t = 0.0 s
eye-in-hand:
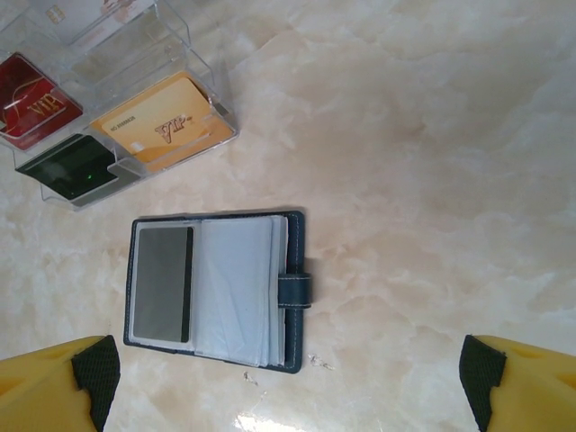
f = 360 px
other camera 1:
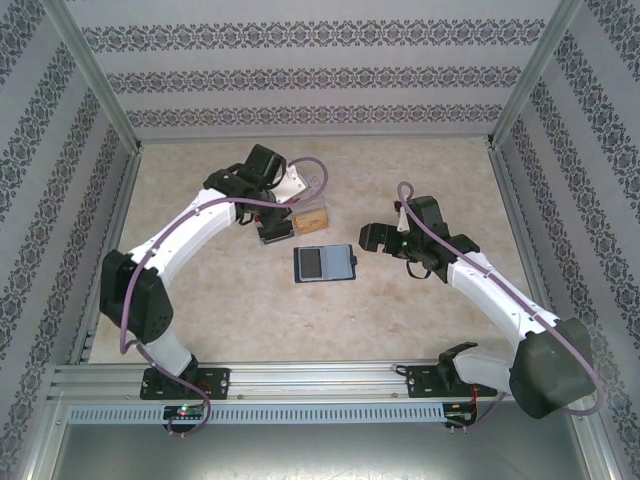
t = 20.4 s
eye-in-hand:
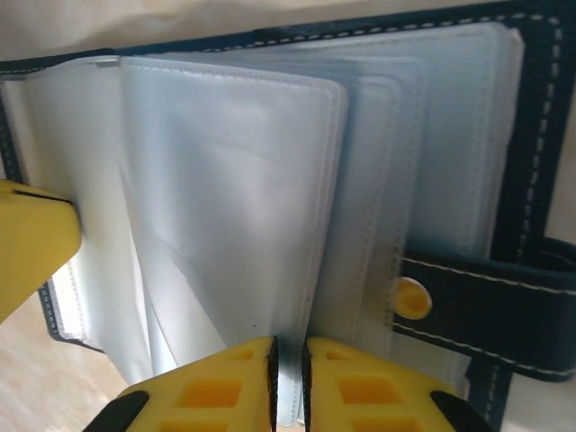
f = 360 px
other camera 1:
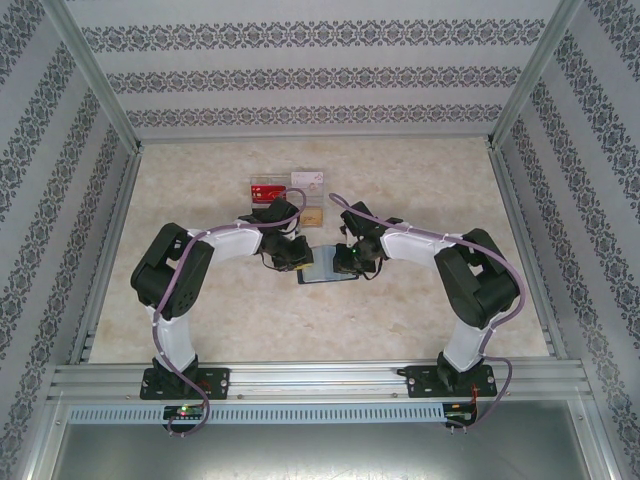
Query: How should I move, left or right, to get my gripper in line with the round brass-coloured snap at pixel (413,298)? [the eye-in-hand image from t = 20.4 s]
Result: right
